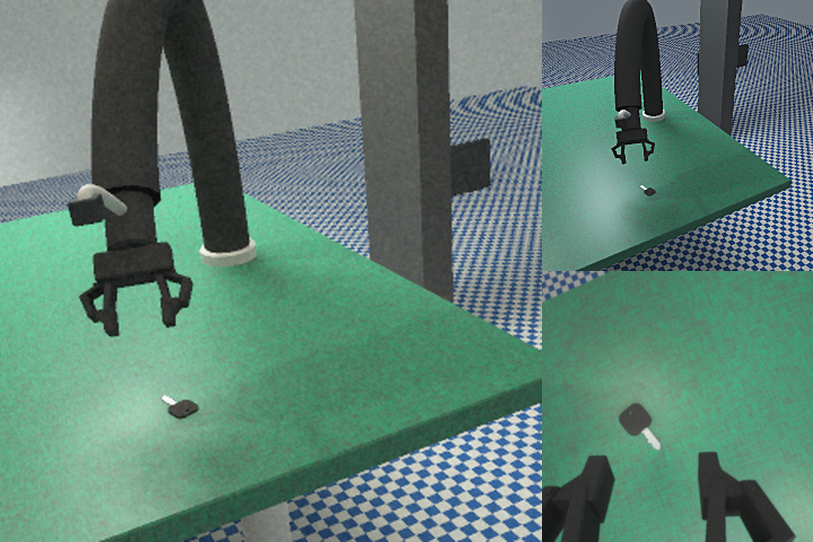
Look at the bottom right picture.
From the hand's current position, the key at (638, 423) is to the left.
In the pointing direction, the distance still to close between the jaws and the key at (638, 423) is 79 mm.
